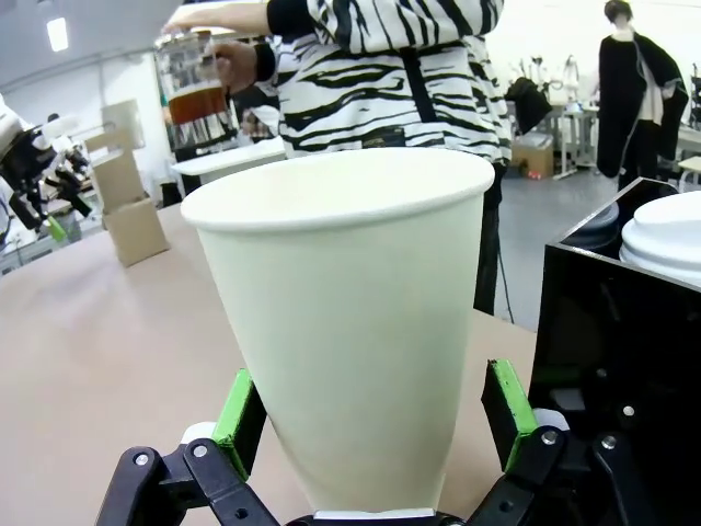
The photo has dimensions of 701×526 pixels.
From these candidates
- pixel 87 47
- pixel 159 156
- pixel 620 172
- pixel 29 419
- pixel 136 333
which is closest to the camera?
pixel 29 419

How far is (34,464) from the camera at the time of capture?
8.22 inches

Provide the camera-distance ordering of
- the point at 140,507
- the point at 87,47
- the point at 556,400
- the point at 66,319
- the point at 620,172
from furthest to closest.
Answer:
the point at 87,47 > the point at 620,172 > the point at 66,319 > the point at 556,400 > the point at 140,507

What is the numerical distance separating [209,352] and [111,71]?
6359 millimetres

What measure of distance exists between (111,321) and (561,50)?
5.252m

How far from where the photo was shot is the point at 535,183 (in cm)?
392.1

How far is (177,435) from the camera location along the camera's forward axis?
0.782 ft

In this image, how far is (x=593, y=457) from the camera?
7.9 centimetres

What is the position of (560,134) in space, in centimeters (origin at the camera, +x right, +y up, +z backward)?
(250.7, 165.3, -412.3)

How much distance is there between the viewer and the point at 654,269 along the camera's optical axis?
0.316ft

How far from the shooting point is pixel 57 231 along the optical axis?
461 millimetres

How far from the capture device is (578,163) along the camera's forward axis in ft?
13.717

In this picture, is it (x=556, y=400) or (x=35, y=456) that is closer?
(x=556, y=400)

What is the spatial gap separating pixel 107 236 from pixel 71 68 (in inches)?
226.21

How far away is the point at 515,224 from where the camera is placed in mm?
2926

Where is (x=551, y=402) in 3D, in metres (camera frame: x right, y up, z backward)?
(0.063, -0.041, -0.109)

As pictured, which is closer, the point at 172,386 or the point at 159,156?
the point at 172,386

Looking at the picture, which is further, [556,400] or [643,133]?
[643,133]

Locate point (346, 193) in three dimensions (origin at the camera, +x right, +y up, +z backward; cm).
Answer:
(-0.1, 2.6, -13.0)

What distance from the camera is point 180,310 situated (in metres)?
0.408

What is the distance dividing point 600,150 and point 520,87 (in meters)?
1.684

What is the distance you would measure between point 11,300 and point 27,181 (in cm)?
26.6

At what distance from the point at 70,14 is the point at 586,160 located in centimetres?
595.9
